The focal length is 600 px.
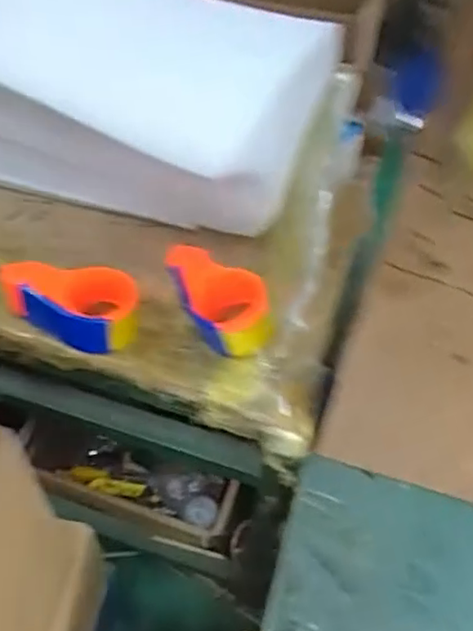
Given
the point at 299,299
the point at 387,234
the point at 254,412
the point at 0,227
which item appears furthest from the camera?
the point at 0,227

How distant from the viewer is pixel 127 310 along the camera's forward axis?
69.8 centimetres

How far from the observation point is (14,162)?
2.610 feet

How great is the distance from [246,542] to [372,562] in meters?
0.537

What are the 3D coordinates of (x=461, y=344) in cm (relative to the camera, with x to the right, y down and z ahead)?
(18.7, 2.4, 50.6)

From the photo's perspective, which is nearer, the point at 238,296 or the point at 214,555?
the point at 238,296

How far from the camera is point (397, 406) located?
610 millimetres

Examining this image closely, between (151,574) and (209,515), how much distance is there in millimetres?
232

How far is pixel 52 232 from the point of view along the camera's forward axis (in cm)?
82.2

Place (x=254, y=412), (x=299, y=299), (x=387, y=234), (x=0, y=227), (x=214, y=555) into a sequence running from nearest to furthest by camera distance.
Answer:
(x=387, y=234) → (x=254, y=412) → (x=299, y=299) → (x=0, y=227) → (x=214, y=555)

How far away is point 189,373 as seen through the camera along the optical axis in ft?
2.249

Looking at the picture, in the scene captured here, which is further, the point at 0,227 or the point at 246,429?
the point at 0,227

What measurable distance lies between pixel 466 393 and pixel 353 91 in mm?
500

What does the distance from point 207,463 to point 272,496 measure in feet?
0.317

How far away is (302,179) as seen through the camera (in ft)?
2.870

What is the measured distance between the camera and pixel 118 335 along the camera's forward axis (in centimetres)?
72.8

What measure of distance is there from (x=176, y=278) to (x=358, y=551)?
0.373 meters

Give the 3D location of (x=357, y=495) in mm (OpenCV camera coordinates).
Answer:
(139, 207, 701)

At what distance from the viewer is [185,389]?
0.681 metres

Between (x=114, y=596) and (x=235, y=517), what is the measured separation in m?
0.318

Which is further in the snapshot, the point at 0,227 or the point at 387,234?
the point at 0,227

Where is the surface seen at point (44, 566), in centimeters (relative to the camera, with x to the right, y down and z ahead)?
(-21.9, 28.6, 68.9)

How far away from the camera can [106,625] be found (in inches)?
47.15
